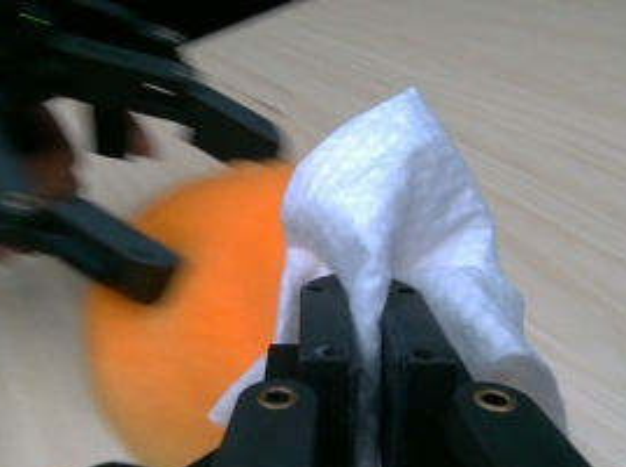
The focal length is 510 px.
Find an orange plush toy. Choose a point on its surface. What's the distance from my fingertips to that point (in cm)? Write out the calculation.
Where the fingertips would meet: at (344, 308), depth: about 11.2 cm
Orange plush toy: at (173, 349), depth: about 12.1 cm
Ahead = object depth - fingertip depth = 12.1 - 11.2 = 0.9 cm
Right of the fingertips: about -4.0 cm
Down from the fingertips: about 1.1 cm
Straight-line distance = sqrt(ahead^2 + right^2 + down^2) = sqrt(0.9^2 + (-4.0)^2 + 1.1^2) = 4.2 cm
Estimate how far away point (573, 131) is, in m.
0.309
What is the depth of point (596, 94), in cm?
33.7
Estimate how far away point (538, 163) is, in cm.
29.2
